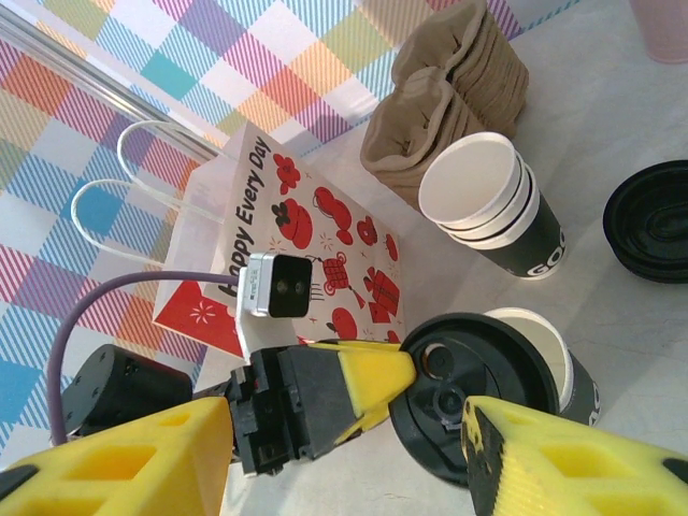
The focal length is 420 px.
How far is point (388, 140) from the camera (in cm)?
47.6
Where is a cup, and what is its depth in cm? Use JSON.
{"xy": [578, 392], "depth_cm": 28.3}
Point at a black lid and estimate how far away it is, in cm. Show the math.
Location: (467, 355)
Opposite edges: (400, 438), (526, 339)
Span in the image = sqrt((526 - 400)**2 + (438 - 339)**2) = 160 px
Real span ~ 8.3 cm
Distance = focal length * real span / span in the image = 420 * 8.3 / 160 = 21.8 cm
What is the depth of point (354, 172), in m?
0.756
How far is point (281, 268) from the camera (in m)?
0.267
